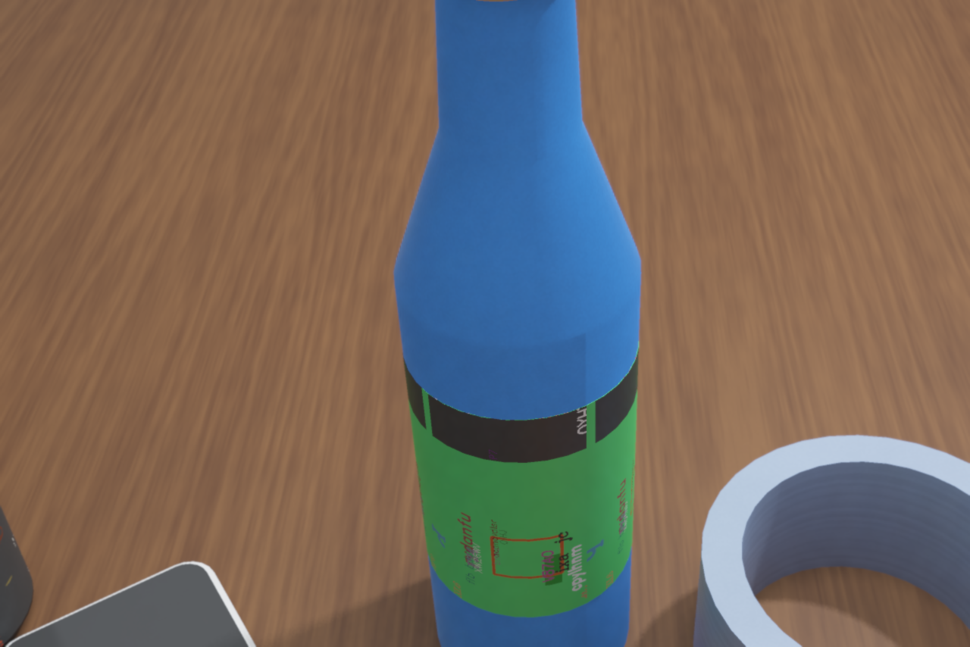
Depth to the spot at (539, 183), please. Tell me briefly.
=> Approximately 27.2 centimeters.
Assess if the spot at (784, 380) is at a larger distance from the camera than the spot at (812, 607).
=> Yes
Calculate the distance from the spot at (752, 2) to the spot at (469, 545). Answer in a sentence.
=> It's about 47.6 centimeters.
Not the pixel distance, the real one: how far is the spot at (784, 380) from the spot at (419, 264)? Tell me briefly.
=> Looks like 22.5 centimeters.
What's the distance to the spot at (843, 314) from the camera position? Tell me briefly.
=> About 50.0 centimeters from the camera.
